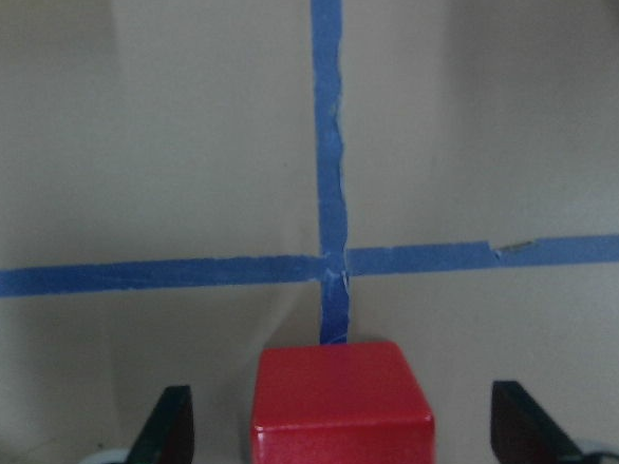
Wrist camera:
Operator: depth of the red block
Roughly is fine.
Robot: 0.16m
